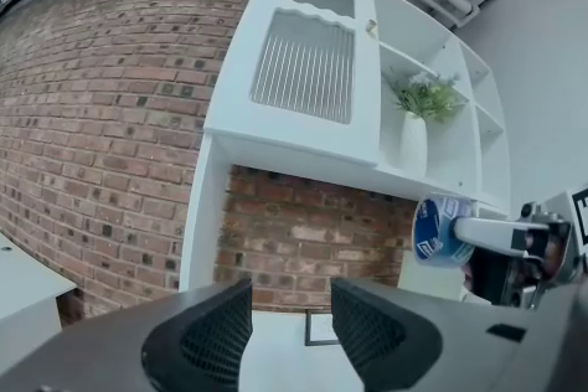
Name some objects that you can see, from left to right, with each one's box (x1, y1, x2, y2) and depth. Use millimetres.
green plant: [393, 73, 461, 123]; 410 mm
white desk: [397, 251, 490, 304]; 407 mm
white vase: [399, 112, 427, 176]; 437 mm

